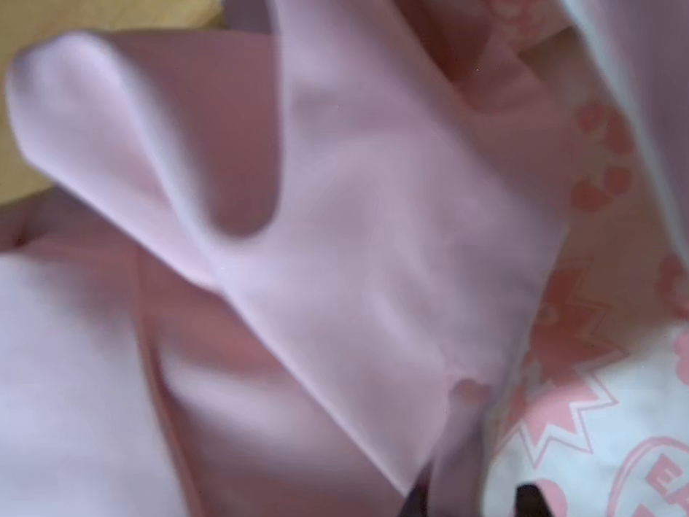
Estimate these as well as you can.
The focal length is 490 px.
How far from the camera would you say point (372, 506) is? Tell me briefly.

Somewhere near 140 mm.

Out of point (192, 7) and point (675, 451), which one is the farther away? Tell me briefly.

Point (192, 7).

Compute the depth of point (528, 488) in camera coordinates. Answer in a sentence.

The depth is 88 mm.

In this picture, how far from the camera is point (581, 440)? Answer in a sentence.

Its depth is about 118 mm.

